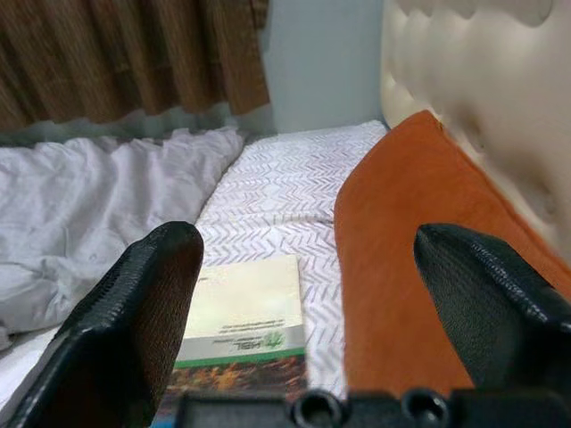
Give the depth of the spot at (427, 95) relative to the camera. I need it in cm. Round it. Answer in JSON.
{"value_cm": 63}

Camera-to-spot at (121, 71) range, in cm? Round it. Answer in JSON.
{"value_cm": 103}

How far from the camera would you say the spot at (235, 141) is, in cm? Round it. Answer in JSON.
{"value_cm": 104}

